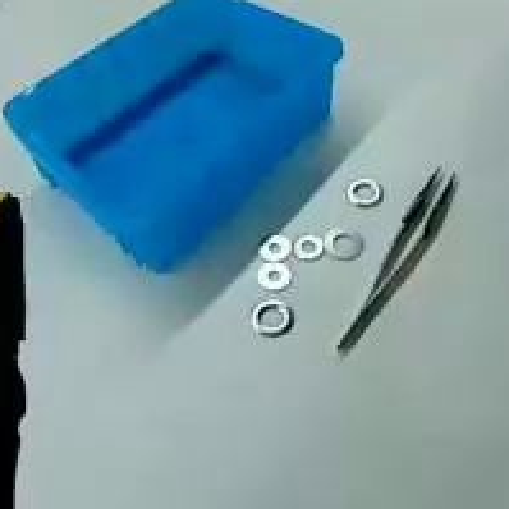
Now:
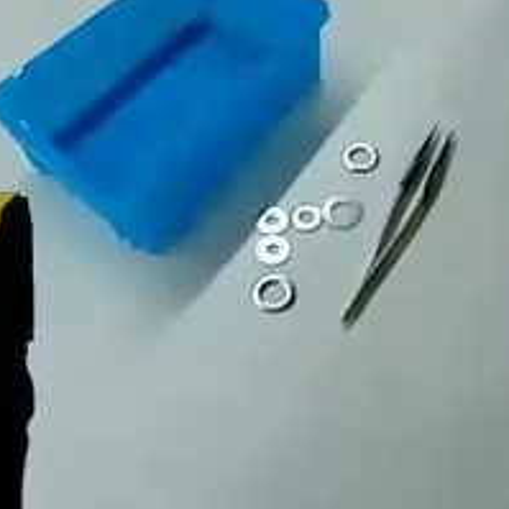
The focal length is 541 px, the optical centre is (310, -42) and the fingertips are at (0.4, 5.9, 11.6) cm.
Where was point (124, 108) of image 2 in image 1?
[136, 129]
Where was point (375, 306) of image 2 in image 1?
[371, 334]
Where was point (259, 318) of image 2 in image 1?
[257, 340]
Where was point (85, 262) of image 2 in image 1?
[90, 276]
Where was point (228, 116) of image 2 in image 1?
[239, 144]
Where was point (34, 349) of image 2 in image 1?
[27, 350]
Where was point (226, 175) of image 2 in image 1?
[233, 201]
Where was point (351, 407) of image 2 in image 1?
[341, 429]
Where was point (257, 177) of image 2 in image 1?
[263, 205]
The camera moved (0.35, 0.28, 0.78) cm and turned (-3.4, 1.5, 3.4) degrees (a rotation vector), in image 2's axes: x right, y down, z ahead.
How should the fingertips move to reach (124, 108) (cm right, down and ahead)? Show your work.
Match in image 1: (136, 129)
Lens distortion: too large to triangulate
Depth by eye ≈ 30.6 cm
Right of the camera ≈ -11.3 cm
Down from the camera ≈ 9.1 cm
From the fingertips = (right, down, depth) - fingertips = (-11.3, 9.1, 30.6) - (0.4, 5.9, 11.6) = (-11.7, 3.2, 19.0) cm
Is that point where the fingertips would close? no
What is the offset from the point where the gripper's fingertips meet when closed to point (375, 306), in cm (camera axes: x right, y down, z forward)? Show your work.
Match in image 1: (371, 334)
Lens distortion: too large to triangulate
Depth by eye ≈ 20.0 cm
Right of the camera ≈ 2.8 cm
Down from the camera ≈ 15.2 cm
From the fingertips = (right, down, depth) - fingertips = (2.8, 15.2, 20.0) - (0.4, 5.9, 11.6) = (2.4, 9.3, 8.4) cm
Is that point where the fingertips would close? no
